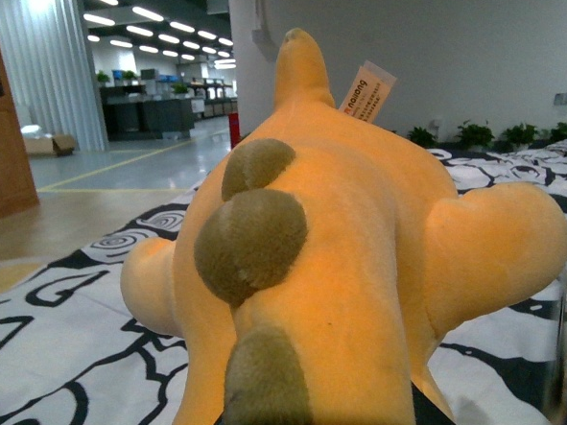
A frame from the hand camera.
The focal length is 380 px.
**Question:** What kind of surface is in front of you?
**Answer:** It is a white cloth with bold black drawn patterns on it.

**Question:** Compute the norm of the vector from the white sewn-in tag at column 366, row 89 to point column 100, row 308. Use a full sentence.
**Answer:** The real-world distance between the white sewn-in tag at column 366, row 89 and point column 100, row 308 is approximately 374 mm.

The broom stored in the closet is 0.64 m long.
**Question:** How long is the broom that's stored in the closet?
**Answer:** The broom in the closet is 0.64 m long.

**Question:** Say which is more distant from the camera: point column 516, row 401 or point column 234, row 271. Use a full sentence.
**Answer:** Seen from the camera, of point column 516, row 401 and point column 234, row 271 the further one is point column 516, row 401.

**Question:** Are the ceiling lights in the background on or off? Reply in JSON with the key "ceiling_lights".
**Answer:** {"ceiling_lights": "on"}

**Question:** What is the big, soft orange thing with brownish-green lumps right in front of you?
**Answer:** It is a plush toy animal.

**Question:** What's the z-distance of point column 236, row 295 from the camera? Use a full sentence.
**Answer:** Point column 236, row 295 lies at roughly 62 mm from the camera.

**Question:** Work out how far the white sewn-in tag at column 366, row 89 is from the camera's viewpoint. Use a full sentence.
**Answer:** The camera is separated from the white sewn-in tag at column 366, row 89 by 199 mm.

